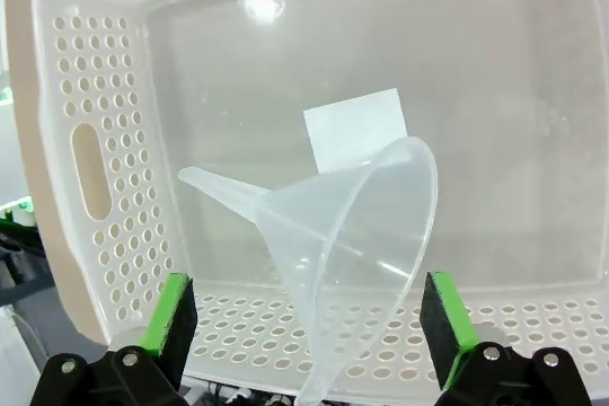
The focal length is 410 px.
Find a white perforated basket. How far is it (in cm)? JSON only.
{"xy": [68, 125], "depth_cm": 19.4}
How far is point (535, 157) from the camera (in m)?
0.18
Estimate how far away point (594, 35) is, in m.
0.15
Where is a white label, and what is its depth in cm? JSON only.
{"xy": [354, 131], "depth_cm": 20.7}
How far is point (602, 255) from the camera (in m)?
0.17
